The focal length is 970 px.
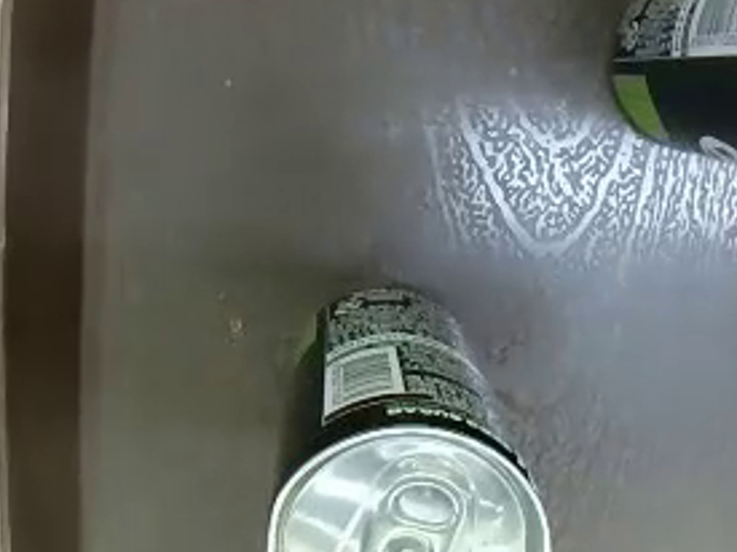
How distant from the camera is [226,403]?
28.5 cm

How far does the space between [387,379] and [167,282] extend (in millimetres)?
109

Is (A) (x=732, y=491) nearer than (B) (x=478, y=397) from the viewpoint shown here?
No

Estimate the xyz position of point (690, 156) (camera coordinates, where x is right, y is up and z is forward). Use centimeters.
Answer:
(9.4, 3.5, 27.2)

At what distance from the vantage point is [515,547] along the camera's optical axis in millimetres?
169

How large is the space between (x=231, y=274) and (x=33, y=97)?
0.075 m

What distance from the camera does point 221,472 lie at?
0.289 m

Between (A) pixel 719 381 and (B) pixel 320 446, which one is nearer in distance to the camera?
(B) pixel 320 446

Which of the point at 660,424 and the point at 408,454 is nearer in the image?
the point at 408,454

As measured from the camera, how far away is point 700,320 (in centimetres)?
28.3

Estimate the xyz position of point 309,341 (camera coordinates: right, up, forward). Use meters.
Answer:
(-0.017, -0.019, 0.280)

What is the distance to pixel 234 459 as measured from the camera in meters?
0.288

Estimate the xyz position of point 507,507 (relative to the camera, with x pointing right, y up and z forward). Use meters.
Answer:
(0.025, -0.041, 0.167)

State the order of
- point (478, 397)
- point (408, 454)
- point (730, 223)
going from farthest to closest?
point (730, 223), point (478, 397), point (408, 454)

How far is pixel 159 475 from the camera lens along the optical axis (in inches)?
11.41

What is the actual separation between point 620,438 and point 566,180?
0.082 m

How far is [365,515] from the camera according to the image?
0.544 feet

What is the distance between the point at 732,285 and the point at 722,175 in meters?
0.034

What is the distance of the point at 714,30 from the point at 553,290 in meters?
0.113

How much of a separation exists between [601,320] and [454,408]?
119 mm

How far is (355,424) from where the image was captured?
16.7cm

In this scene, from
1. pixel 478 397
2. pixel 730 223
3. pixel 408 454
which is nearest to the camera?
pixel 408 454

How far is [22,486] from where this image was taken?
0.269 metres
